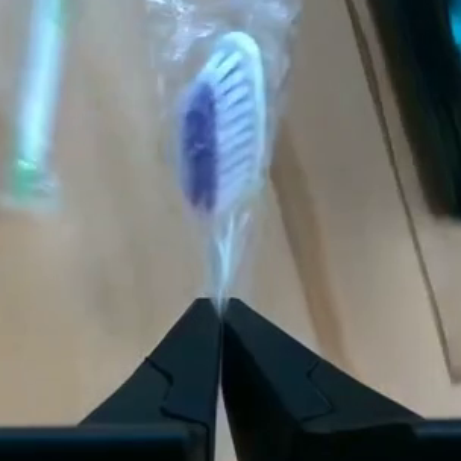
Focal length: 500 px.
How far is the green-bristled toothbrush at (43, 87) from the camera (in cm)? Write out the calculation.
True span: about 1.5 cm
Edges: (19, 86), (59, 89)
Span in pixels = sqrt((59 - 19)^2 + (89 - 86)^2) = 40 px
Depth = focal length * true span / span in pixels = 500 * 1.5 / 40 = 18.8 cm
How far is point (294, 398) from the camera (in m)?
0.065
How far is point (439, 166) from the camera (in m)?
0.182
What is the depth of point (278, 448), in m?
0.069
